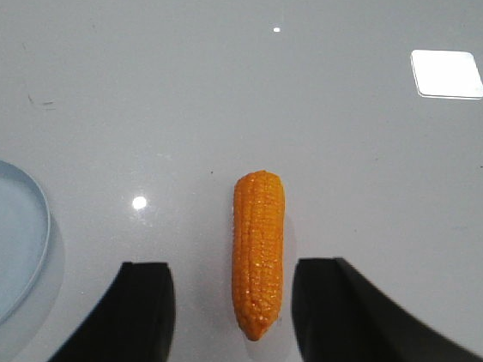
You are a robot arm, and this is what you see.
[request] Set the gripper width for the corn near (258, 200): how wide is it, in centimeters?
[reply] roughly 4 cm
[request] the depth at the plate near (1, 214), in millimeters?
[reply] roughly 385 mm
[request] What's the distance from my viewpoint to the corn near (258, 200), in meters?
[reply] roughly 0.34 m
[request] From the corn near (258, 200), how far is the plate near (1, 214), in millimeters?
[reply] roughly 234 mm
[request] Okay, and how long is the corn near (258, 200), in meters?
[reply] roughly 0.14 m
